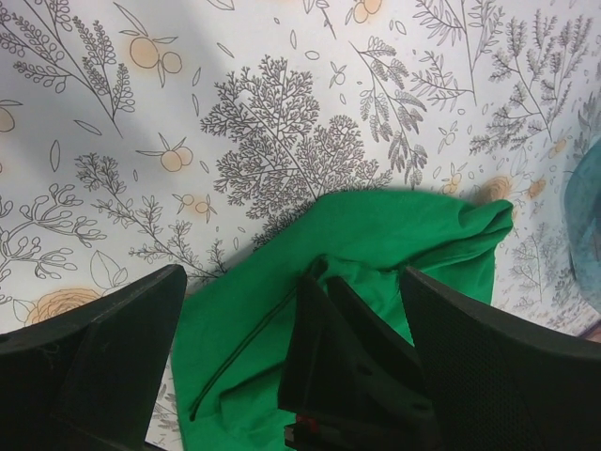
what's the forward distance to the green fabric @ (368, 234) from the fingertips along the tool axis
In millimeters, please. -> 72
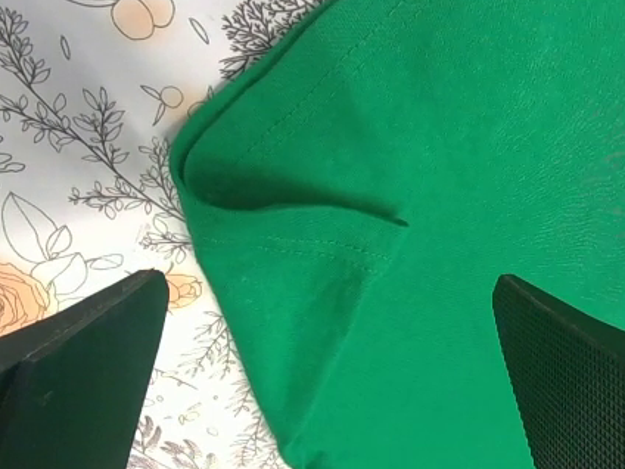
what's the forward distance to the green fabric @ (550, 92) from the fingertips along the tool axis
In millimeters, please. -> 72
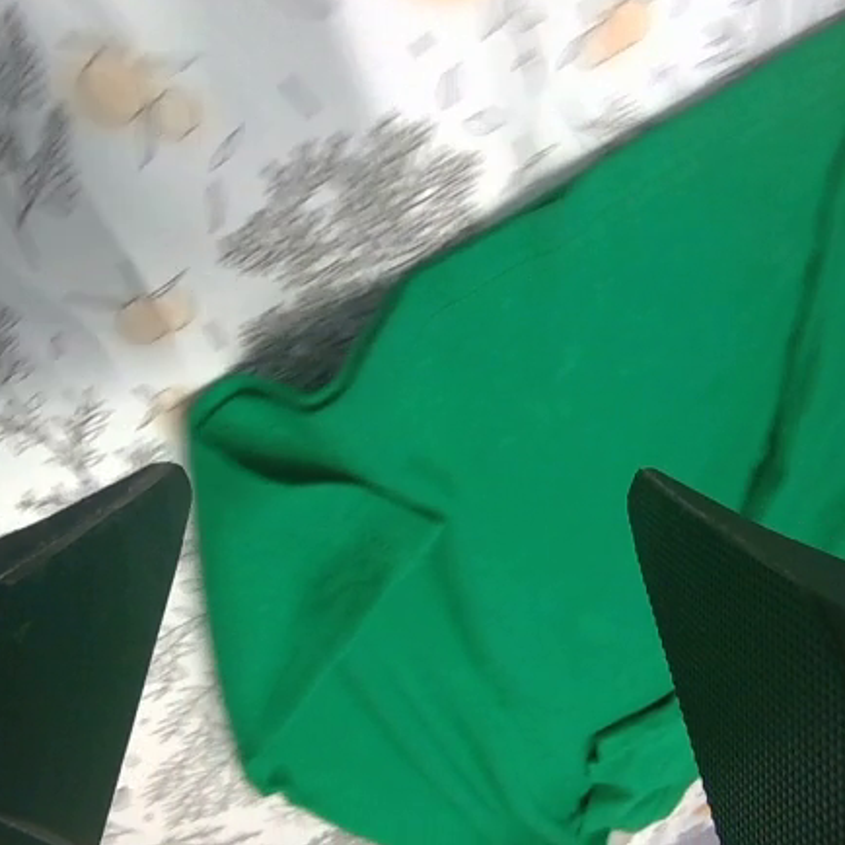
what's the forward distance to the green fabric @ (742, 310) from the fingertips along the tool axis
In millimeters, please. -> 92
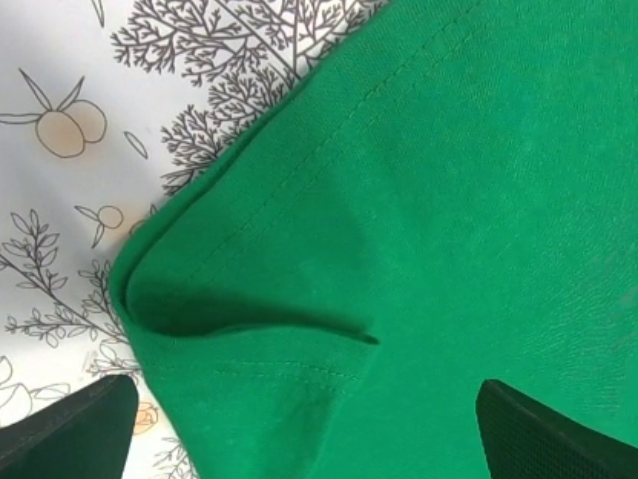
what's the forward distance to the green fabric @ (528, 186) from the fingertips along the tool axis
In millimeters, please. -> 61
